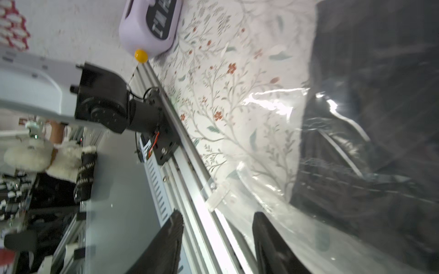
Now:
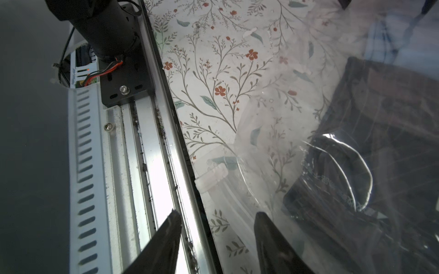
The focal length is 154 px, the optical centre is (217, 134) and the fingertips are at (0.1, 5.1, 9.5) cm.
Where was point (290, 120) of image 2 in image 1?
[280, 109]
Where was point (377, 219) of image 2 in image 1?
[398, 184]
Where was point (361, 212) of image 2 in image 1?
[371, 181]
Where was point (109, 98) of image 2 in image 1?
[160, 159]
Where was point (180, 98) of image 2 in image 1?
[195, 137]
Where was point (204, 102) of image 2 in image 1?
[210, 131]
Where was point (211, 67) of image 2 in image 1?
[207, 99]
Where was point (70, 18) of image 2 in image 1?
[124, 128]
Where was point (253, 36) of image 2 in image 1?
[228, 50]
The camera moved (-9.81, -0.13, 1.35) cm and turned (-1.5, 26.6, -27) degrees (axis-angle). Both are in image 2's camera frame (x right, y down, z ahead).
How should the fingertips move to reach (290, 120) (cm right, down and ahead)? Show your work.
In image 1: (280, 109)
Lens distortion: small
With the camera's turn undone = (280, 109) rotated by (1.5, -26.6, 27) degrees = (213, 120)
Parallax in x = 213 - 290 = -77 px
Pixels from centre = 213 - 217 = -4 px
Depth = (focal length * move right - pixels from centre * move ahead) / parallax = (154 * (-9.81) - (-4) * 1.35) / (-77) = (-1510.74 - (-5.4)) / (-77) = -1505.34 / (-77) = 19.5 cm
Right of the camera ~ 9.3 cm
Down from the camera ~ -1.6 cm
From the fingertips = (right, down, depth) - fingertips = (9.3, -1.6, 19.5) - (0.1, 5.1, 9.5) = (9.2, -6.7, 10.0) cm
If I closed now, would that point be between the fingertips? no
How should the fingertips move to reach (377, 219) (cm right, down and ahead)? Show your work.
In image 1: (398, 184)
Lens distortion: small
With the camera's turn undone = (398, 184) rotated by (1.5, -26.6, 27) degrees = (257, 208)
Parallax in x = 257 - 377 = -120 px
Pixels from centre = 257 - 217 = 40 px
Depth = (focal length * move right - pixels from centre * move ahead) / parallax = (154 * (-9.81) - 40 * 1.35) / (-120) = (-1510.74 - 54) / (-120) = -1564.74 / (-120) = 13.0 cm
Right of the camera ~ 13.6 cm
Down from the camera ~ 6.8 cm
From the fingertips = (right, down, depth) - fingertips = (13.6, 6.8, 13.0) - (0.1, 5.1, 9.5) = (13.5, 1.7, 3.5) cm
If I closed now, would that point be between the fingertips? no
